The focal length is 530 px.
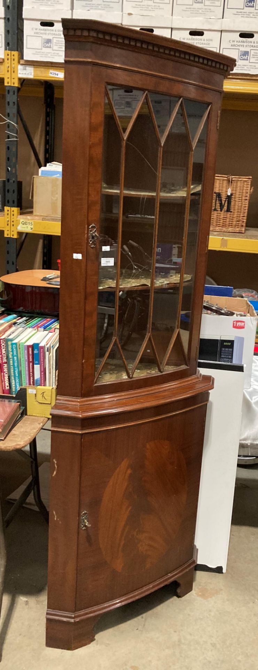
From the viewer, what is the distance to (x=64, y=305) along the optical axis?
153cm

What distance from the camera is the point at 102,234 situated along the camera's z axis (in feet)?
4.93

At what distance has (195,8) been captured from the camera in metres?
2.20

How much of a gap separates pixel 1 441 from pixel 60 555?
428 mm

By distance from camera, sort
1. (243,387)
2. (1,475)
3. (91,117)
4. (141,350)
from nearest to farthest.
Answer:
(91,117) → (141,350) → (243,387) → (1,475)

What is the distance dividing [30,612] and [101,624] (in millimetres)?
261

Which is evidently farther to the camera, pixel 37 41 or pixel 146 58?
pixel 37 41

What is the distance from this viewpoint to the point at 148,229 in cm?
161

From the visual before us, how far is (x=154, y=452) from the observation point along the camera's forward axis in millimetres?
1752

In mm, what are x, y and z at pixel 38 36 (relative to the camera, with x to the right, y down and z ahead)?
(-397, -1305, 2324)

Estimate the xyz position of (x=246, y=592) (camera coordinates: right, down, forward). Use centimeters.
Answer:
(46, 100, 206)

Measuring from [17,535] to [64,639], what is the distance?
2.10ft

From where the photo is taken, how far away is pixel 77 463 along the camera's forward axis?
5.29 feet

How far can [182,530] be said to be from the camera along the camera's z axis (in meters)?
1.93

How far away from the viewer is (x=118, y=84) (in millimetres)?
1399

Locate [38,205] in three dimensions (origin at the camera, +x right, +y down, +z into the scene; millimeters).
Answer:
(-447, -641, 2625)

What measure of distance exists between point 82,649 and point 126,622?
192 millimetres

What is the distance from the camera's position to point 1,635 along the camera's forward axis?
178 cm

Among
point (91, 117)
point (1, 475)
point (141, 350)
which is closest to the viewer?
point (91, 117)

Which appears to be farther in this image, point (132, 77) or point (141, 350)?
point (141, 350)

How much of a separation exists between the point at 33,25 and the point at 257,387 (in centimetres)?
185

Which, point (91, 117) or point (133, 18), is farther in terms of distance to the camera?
point (133, 18)

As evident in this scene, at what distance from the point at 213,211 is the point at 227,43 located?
27.5 inches
